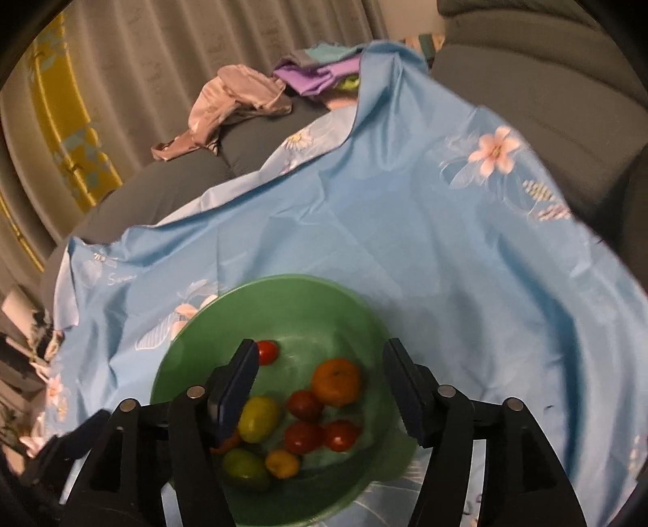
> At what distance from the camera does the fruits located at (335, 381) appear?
I'd estimate 7.2 inches.
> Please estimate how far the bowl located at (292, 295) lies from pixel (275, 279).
Just about 0.8 inches.
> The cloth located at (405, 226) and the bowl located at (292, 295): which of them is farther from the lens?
The farther one is the cloth.
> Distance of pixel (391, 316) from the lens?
It's 9.9 inches away.
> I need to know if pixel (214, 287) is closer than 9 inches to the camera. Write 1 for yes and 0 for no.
0
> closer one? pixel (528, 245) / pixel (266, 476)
Pixel (266, 476) is closer.
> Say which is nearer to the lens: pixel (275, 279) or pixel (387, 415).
The nearer one is pixel (387, 415).
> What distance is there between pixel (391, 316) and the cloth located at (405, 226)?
Close to 6.2 inches.
